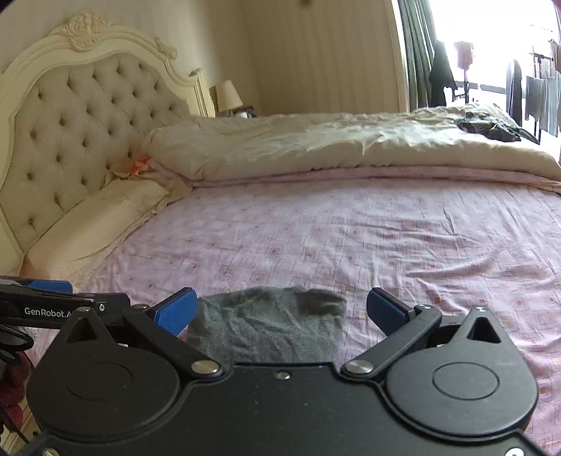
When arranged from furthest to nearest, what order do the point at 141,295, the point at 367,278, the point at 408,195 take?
the point at 408,195, the point at 141,295, the point at 367,278

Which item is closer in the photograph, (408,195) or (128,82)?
(408,195)

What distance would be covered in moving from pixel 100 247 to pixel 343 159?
82.5cm

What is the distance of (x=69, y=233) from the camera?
66.9cm

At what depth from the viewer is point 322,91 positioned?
2.047 m

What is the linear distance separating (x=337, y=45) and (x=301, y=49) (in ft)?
1.151

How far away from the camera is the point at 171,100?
134.8 centimetres

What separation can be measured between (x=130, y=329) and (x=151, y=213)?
35.43 inches

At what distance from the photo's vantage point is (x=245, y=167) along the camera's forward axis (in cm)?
88.4

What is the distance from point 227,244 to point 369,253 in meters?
0.324

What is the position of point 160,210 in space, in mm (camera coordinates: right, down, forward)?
(-452, -76, 881)

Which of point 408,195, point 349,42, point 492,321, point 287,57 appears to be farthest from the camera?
point 287,57

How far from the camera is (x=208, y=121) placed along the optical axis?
3.930 feet

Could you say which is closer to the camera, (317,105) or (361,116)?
(361,116)

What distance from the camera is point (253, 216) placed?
0.701 metres

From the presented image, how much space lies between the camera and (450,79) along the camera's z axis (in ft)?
4.805

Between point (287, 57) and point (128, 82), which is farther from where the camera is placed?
point (287, 57)

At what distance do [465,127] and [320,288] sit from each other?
0.923 m

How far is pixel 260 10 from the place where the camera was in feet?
6.034

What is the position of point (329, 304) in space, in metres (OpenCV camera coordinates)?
(0.069, 0.113, 0.388)

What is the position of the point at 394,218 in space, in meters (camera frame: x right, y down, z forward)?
(0.253, -0.030, 0.565)

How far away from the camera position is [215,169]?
930mm

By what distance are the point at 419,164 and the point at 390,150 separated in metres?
0.101
